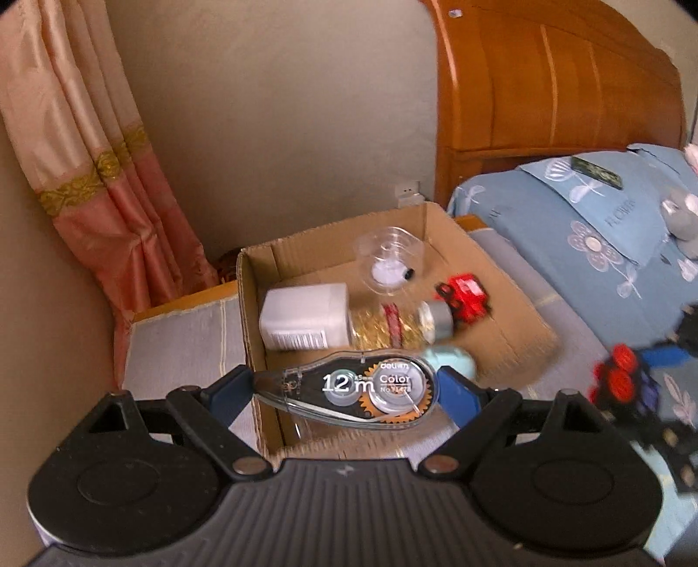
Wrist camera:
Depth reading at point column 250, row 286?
35.4 centimetres.
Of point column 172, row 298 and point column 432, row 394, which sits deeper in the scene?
Point column 172, row 298.
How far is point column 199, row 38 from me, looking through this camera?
52.8 centimetres.
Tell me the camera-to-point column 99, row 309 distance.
55.4 centimetres.
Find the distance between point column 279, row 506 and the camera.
4.9 centimetres.
